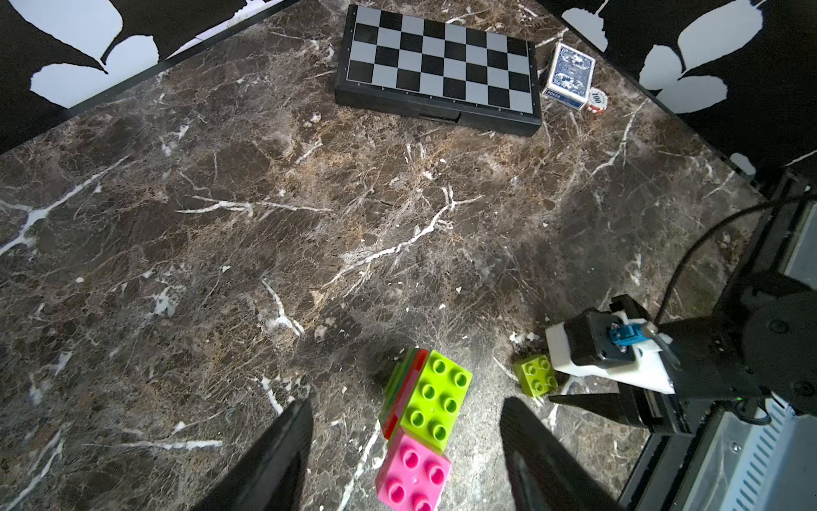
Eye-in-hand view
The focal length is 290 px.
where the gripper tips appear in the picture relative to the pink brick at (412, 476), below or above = above
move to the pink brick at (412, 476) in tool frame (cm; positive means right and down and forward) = [0.6, 8.5, 2.4]
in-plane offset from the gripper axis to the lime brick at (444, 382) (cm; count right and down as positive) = [2.8, 7.2]
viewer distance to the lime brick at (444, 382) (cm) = 19.0
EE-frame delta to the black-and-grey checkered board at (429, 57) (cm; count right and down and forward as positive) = [4.0, -12.9, 40.6]
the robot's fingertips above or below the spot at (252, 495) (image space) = above
